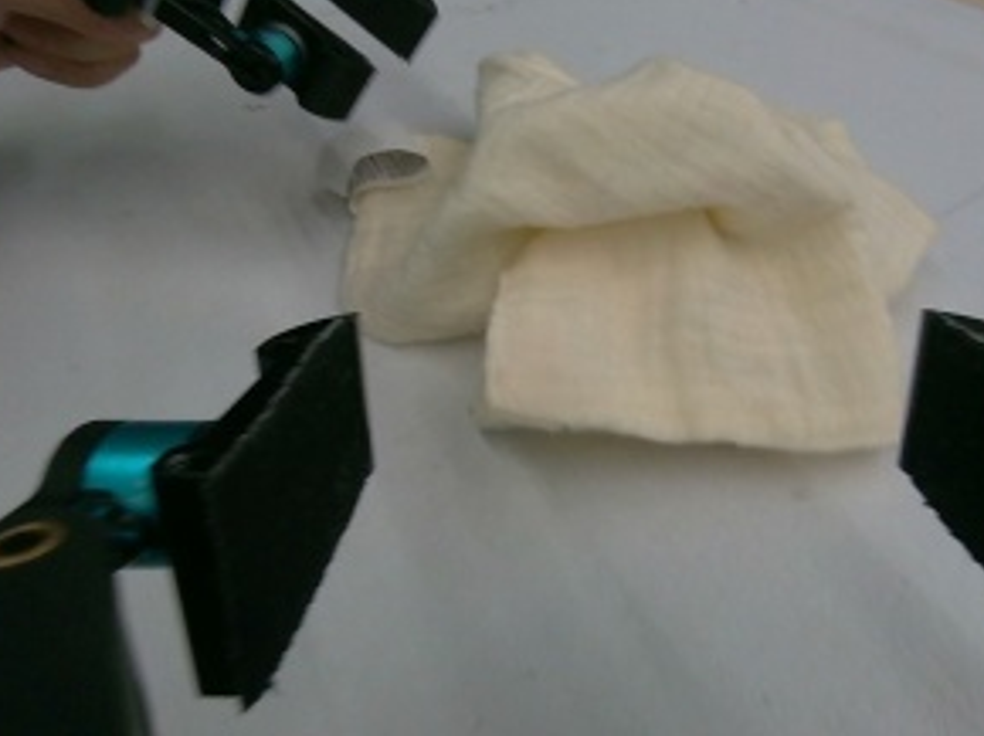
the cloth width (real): 0.094 metres
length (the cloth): 0.189 metres
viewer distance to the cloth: 0.202 metres
